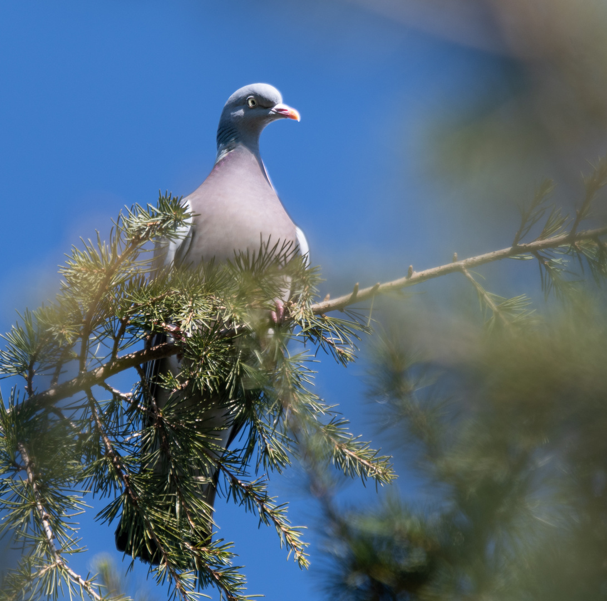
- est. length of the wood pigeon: 38.0 cm
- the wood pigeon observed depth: 69.2 cm
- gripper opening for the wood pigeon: 11.3 cm
